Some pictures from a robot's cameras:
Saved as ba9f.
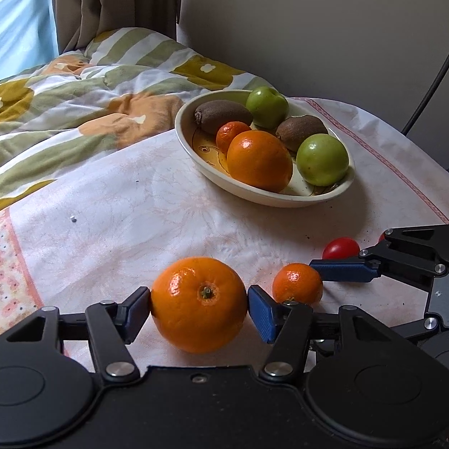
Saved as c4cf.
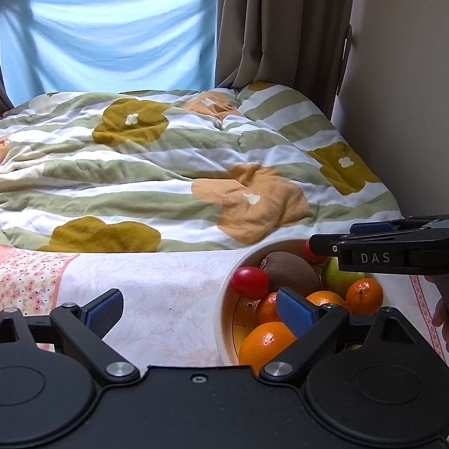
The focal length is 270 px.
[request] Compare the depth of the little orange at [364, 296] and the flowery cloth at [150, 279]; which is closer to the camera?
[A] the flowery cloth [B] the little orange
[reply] [B] the little orange
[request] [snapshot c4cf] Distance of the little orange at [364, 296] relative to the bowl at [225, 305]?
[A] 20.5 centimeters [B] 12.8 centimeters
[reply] [B] 12.8 centimeters
